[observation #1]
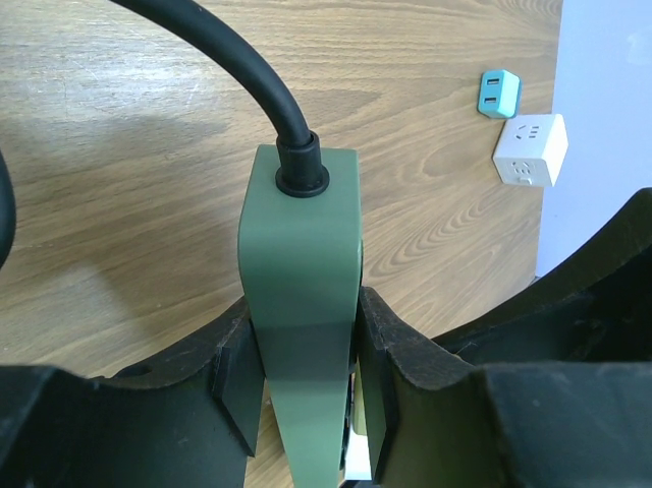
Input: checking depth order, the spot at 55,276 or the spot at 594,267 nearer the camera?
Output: the spot at 594,267
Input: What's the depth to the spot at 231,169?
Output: 21.1 cm
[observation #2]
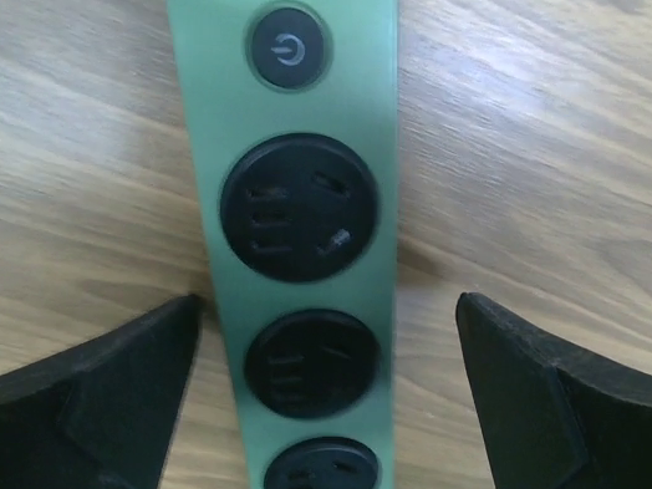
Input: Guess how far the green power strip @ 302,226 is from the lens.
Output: 11.3 cm
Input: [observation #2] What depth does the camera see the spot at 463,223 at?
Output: 15.1 cm
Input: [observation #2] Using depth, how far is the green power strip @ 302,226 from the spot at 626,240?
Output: 11.8 cm
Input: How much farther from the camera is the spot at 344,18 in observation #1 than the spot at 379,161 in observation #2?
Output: 13.9 cm
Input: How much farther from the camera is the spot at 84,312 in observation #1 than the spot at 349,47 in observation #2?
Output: 7.1 cm
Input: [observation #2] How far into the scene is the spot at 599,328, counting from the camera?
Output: 17.5 cm
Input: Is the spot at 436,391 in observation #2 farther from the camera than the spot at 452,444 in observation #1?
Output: yes
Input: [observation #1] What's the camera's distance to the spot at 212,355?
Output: 8.4 cm
